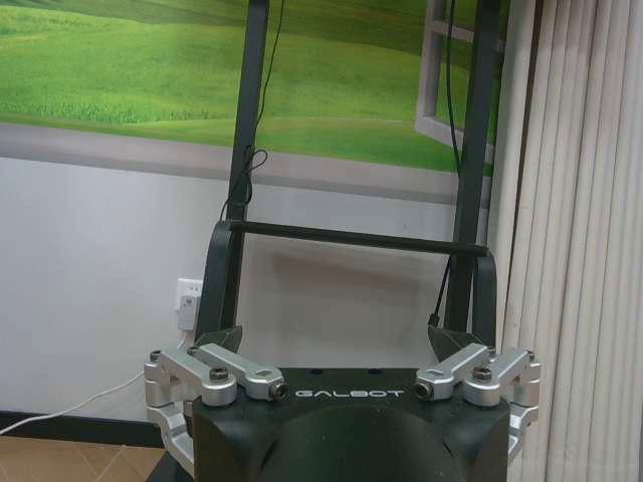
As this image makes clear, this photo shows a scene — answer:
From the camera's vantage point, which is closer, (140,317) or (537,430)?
(537,430)

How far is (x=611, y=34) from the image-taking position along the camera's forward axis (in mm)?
895

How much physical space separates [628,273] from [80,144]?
1.352m

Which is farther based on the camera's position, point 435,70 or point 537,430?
point 435,70

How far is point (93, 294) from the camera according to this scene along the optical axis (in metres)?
0.988

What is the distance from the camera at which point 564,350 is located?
35.29 inches

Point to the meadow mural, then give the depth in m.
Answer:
[122, 70], 0.980 m

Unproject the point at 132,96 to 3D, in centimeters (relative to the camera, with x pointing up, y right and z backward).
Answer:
(37.1, -46.2, -98.3)

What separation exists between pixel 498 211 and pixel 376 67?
1.565 feet

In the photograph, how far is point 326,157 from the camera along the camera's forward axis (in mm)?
1010

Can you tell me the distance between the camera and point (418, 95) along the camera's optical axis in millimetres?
1018

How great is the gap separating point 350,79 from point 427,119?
22.6 cm

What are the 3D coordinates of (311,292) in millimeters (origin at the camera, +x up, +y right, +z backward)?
(-125, -10, -1014)

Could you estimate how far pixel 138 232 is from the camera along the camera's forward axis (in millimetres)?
990

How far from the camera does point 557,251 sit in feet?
2.935

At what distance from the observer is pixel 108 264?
3.242ft

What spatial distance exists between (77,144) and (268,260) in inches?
22.05
